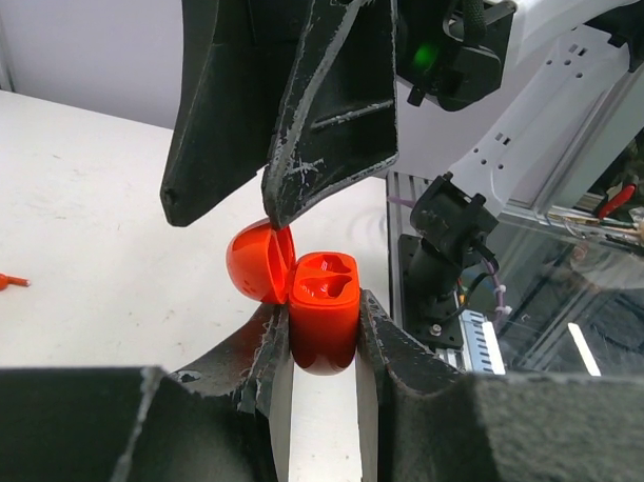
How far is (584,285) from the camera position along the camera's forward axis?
65.9 cm

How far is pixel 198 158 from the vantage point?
0.458ft

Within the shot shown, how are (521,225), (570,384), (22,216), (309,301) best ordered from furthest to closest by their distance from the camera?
(521,225), (22,216), (309,301), (570,384)

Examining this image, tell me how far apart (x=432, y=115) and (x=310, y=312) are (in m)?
0.676

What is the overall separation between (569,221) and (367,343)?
2.718ft

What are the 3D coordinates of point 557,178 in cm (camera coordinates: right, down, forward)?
(42.8, -11.4, 74.5)

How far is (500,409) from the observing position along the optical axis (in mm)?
32

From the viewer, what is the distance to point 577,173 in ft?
2.447

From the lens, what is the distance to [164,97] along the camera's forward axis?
73.6 centimetres

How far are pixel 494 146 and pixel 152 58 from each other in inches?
22.76

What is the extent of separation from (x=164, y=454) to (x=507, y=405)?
33 mm

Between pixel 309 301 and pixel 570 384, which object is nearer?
pixel 570 384

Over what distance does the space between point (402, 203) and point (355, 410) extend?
0.371 meters

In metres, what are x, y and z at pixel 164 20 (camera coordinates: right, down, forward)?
(-0.250, -0.352, 0.662)

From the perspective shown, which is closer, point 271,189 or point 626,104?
point 271,189

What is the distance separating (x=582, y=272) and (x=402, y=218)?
12.99 inches

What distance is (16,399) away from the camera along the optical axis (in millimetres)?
33

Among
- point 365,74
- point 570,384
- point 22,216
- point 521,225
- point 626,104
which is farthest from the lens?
point 521,225

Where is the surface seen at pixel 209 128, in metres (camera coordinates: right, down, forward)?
(-0.039, -0.039, 0.144)

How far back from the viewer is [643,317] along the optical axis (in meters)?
0.623

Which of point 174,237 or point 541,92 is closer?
point 541,92

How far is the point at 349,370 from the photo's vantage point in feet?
1.361

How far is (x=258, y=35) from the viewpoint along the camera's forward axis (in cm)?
16.4
